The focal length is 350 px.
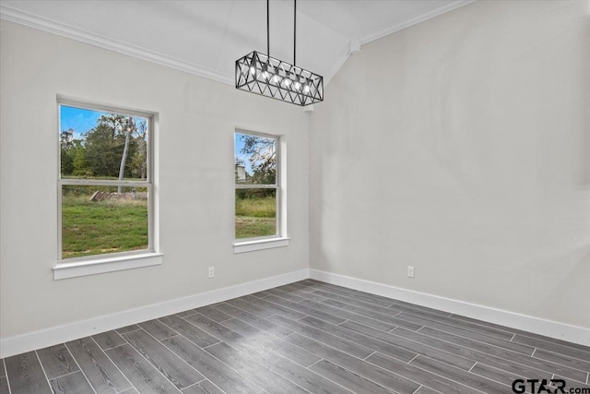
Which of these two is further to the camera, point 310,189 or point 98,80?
point 310,189

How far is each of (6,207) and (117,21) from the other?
1781 millimetres

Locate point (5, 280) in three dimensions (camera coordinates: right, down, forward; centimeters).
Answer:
(-223, 64, 268)

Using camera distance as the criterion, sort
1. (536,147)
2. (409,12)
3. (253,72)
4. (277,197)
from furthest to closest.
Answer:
(277,197)
(409,12)
(536,147)
(253,72)

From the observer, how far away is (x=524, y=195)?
3.12 m

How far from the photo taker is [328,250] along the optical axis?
4.81m

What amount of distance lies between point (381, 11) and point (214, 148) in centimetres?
234

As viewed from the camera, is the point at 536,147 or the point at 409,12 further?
the point at 409,12

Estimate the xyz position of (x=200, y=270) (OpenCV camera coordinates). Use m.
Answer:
(-1.05, 0.82, 3.86)

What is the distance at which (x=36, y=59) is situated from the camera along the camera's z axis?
2809 mm

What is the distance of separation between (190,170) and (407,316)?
273cm

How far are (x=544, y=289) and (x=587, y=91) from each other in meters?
1.67

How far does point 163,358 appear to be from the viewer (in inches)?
104

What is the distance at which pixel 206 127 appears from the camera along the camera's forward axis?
12.8 feet

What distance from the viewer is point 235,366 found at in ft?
8.28

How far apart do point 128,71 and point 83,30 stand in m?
0.46

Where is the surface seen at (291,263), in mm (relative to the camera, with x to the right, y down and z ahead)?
(-45, 927, 4863)

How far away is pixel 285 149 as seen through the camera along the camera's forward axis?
479 centimetres

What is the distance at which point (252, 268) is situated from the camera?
4.36 metres

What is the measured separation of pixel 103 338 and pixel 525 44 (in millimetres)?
4504

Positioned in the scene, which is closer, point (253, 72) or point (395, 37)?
point (253, 72)

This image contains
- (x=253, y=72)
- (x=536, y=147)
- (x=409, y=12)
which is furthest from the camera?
(x=409, y=12)

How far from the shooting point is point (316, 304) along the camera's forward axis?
3875 mm
